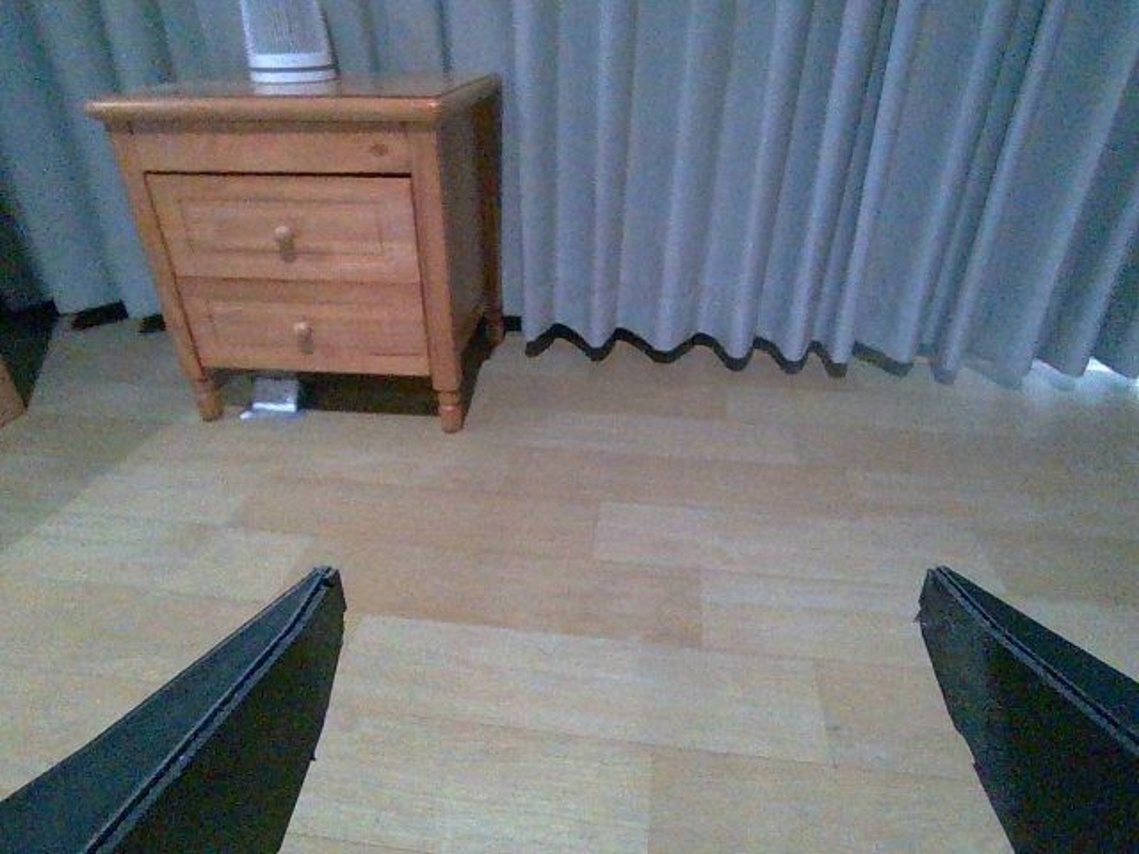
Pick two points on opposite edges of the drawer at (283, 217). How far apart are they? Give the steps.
Physical span: about 13.7 cm
Endpoints: (283, 278), (284, 177)
Span in the image = sqrt((284 - 283)^2 + (278 - 177)^2) = 101 px
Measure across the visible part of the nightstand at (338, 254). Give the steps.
Physical span: about 53.4 cm
Endpoints: (148, 257), (497, 252)
Span in the image = sqrt((497 - 148)^2 + (257 - 252)^2) = 349 px
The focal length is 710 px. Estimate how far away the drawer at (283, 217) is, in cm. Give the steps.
Distance from the camera = focal length * physical span / span in the image = 710 * 13.7 / 101 = 96.3 cm
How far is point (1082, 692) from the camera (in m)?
0.074
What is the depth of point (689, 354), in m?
1.375
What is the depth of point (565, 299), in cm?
128.9
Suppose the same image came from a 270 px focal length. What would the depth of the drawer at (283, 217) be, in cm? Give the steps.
Distance from the camera = focal length * physical span / span in the image = 270 * 13.7 / 101 = 36.6 cm
